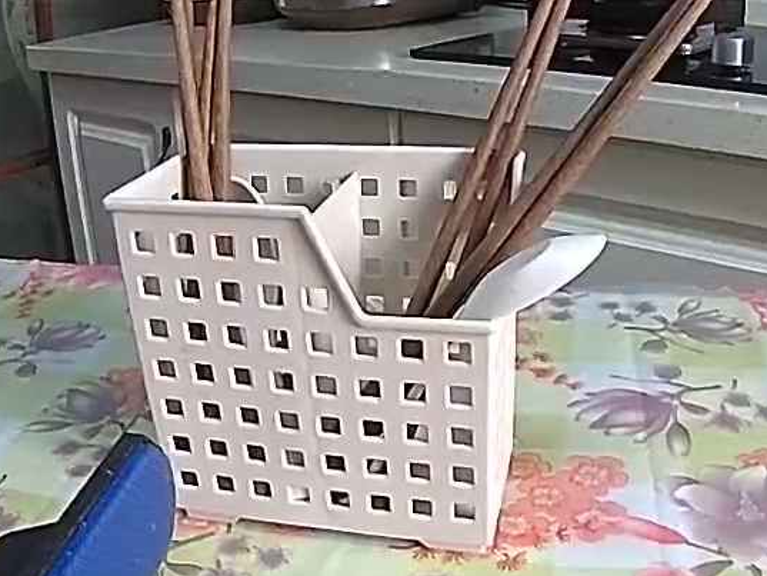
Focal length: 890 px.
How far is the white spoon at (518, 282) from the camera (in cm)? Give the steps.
Physical size: about 5.9 cm
Edge pixels: (460, 316), (602, 236)
Apparent size = sqrt((602 - 460)^2 + (316 - 236)^2) = 163 px
Distance from the camera = focal length * physical size / apparent size = 890 * 5.9 / 163 = 32.2 cm
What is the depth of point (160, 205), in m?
0.303
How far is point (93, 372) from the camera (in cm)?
47.9
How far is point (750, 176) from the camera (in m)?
0.730
